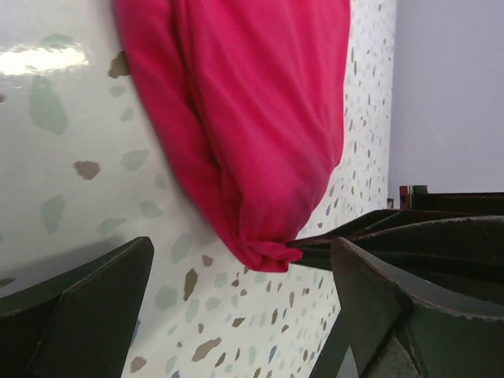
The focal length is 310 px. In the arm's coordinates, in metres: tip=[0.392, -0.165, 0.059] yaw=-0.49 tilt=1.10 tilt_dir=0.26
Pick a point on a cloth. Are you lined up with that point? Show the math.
Cloth: at (239, 79)
Spot straight below the gripper: (166, 224)
Error right in the image ≈ 0.025 m
Error up in the image ≈ 0.080 m
Image right, in the arm's axes = (cos(yaw), sin(yaw)) = (cos(-0.49), sin(-0.49)) = (0.882, -0.471)
Image up, in the arm's axes = (-sin(yaw), cos(yaw)) = (0.471, 0.882)
Move = error right · image right + error up · image up = 0.025 · (0.882, -0.471) + 0.080 · (0.471, 0.882) = (0.060, 0.059) m
New position = tip + move = (0.392, -0.165) + (0.060, 0.059) = (0.452, -0.106) m
Length of the move = √(0.060² + 0.059²) = 0.084 m
Lined up (within 0.02 m)? 0.084 ≥ 0.02, so no
